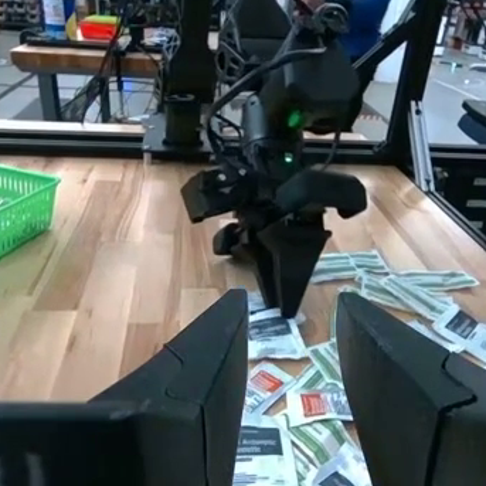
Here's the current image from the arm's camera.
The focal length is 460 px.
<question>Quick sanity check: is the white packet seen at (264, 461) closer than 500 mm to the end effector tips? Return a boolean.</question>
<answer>True</answer>
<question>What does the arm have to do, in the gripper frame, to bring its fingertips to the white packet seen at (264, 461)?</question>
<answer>Left: 7 mm, down: 173 mm, forward: 125 mm</answer>
